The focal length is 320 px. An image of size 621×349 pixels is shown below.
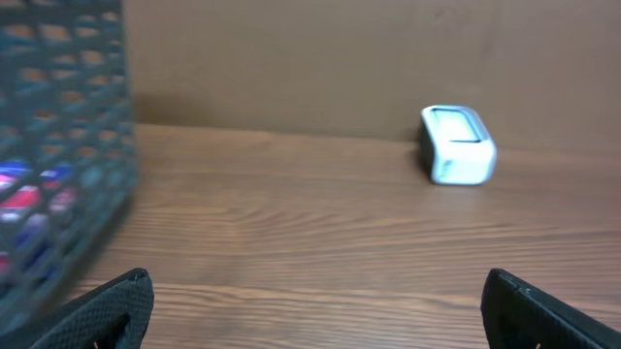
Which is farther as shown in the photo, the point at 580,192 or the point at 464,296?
the point at 580,192

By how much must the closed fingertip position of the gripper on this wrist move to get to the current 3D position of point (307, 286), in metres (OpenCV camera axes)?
(-0.003, 0.074, 0.210)

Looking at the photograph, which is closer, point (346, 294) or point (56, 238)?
point (56, 238)

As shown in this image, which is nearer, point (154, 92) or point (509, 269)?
point (509, 269)

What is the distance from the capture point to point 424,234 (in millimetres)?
387

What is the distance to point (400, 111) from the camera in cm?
61.3

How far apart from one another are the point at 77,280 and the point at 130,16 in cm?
45.0

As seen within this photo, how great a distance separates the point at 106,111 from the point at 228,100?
33.0 centimetres

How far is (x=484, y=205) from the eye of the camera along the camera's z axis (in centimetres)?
45.4

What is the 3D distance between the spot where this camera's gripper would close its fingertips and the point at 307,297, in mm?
214

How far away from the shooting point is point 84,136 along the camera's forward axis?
0.255 metres

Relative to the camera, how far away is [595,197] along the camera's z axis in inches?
19.64

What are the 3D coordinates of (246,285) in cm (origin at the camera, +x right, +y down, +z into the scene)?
(-6.2, 10.5, 30.0)

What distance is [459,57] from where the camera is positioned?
1.842ft

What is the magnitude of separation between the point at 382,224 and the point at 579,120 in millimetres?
530

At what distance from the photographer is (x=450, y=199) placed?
463 millimetres

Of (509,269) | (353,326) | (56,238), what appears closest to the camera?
(56,238)

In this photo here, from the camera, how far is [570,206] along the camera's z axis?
47.0 centimetres

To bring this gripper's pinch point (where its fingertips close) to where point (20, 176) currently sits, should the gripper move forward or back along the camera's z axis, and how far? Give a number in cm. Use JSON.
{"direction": "forward", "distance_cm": 9.7}

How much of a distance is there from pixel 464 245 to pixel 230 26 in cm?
49.4

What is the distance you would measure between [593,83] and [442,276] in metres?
0.546

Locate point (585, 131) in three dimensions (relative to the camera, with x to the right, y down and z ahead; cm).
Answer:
(55.9, -9.1, 63.6)

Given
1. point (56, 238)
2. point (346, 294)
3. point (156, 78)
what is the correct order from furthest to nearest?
1. point (156, 78)
2. point (346, 294)
3. point (56, 238)

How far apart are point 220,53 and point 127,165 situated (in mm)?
303

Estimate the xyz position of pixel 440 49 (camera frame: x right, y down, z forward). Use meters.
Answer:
(0.227, -0.223, 0.554)

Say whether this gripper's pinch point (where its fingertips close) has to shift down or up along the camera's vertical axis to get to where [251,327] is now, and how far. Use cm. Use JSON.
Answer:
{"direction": "down", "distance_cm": 9.4}

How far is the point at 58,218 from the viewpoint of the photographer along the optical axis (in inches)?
9.13
